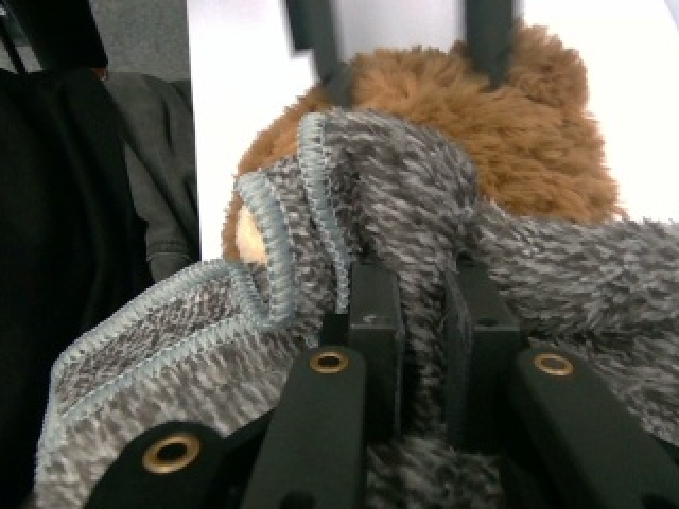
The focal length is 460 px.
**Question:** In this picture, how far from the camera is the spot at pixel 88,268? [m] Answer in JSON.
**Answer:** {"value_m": 0.293}

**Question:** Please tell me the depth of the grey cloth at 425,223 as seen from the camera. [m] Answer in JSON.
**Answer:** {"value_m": 0.098}

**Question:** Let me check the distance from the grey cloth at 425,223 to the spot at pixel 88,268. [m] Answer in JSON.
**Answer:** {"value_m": 0.262}

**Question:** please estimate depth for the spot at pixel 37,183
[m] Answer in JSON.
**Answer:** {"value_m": 0.283}

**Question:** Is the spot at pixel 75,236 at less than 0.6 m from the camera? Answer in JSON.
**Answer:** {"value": true}

